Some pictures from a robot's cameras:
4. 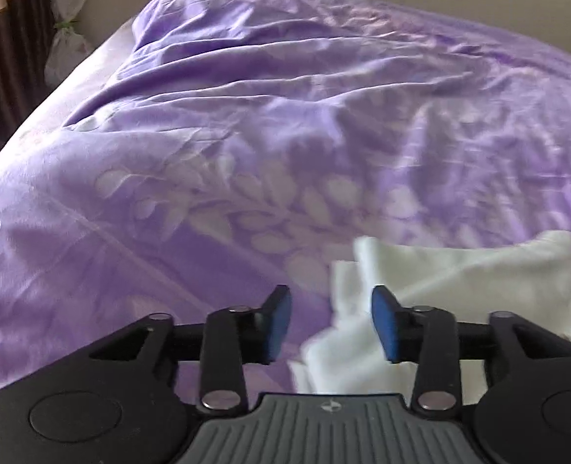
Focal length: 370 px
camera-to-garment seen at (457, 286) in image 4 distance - 9.3in
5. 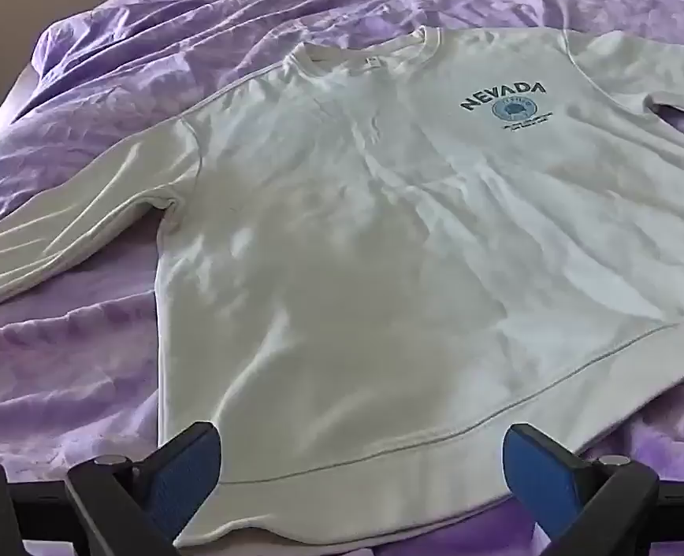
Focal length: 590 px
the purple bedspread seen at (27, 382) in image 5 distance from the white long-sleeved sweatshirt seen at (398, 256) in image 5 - 10.8in
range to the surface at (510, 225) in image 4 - 11.9in
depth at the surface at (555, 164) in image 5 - 18.6in
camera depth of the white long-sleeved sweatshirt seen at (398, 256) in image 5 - 16.5in
